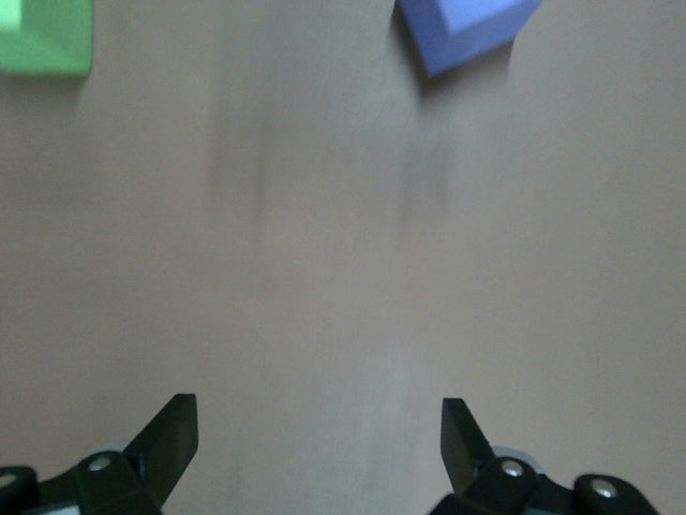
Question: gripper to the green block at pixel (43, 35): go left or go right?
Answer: Left, that's it.

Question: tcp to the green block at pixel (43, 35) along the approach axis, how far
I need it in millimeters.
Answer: 99 mm or so.

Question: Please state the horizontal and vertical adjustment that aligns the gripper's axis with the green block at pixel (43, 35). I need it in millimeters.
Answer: It's 171 mm left and 189 mm up in the gripper's frame.

